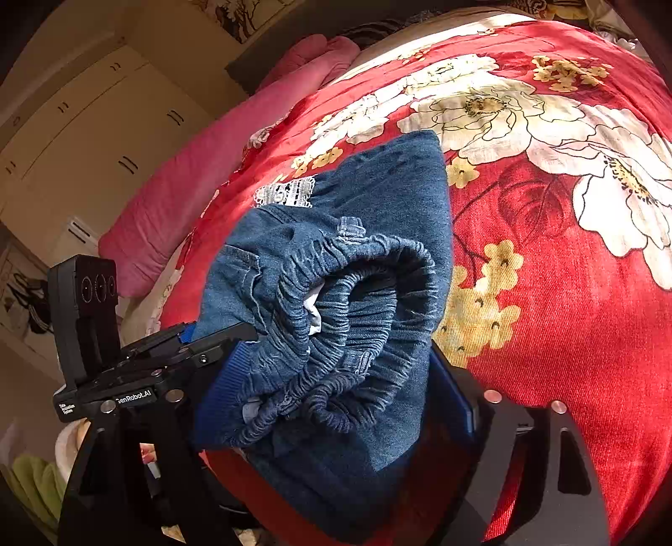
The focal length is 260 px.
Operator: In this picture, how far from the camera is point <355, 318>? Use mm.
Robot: 105
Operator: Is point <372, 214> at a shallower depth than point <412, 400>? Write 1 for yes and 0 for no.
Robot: 0
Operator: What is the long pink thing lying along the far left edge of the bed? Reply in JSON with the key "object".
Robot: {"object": "pillow"}
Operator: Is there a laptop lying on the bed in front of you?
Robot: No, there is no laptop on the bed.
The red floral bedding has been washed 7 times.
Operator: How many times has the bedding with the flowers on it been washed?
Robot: The floral bedding has been washed 7 times.
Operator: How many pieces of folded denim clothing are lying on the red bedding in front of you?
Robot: Just one
